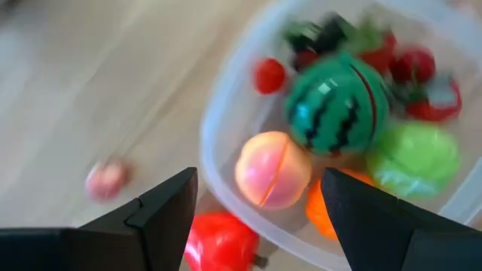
In the real world, how wide is the striped watermelon near <335, 102>?
=> 56 mm.
Let me know the depth of the cherry tomato near <269, 74>.
=> 168 mm.
Camera-to-striped watermelon near <335, 102> range?
=> 133 mm.
Would you mind estimating how wide the cherry tomato near <269, 74> is?
=> 22 mm.
